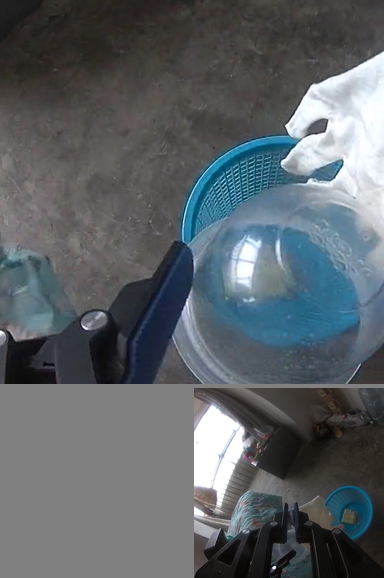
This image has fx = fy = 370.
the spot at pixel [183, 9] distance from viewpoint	84 cm.
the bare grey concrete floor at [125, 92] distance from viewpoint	75 cm.
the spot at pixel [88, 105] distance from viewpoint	74 cm.
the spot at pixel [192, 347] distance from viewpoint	13 cm.
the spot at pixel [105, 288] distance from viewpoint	59 cm.
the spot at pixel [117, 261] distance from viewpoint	61 cm.
